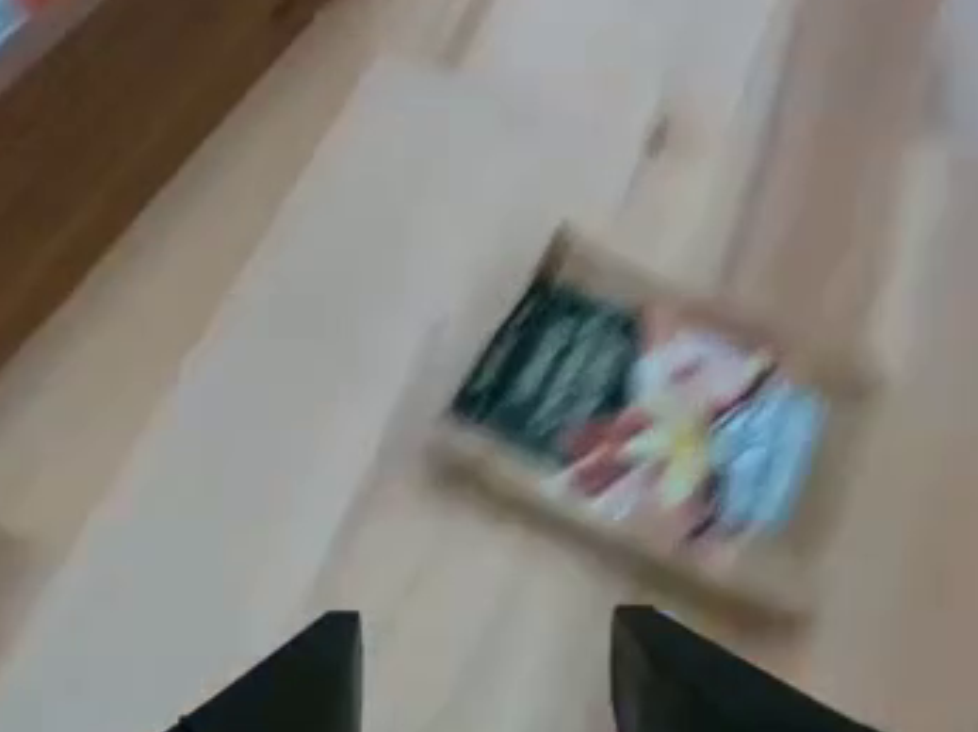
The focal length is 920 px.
<question>how much do i slide the jaws over and up or down so they're lined up on the tray at pixel 648,428
(in cm) Format: JSON Positive means right and down.</question>
<answer>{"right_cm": 3.7, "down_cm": -0.5}</answer>
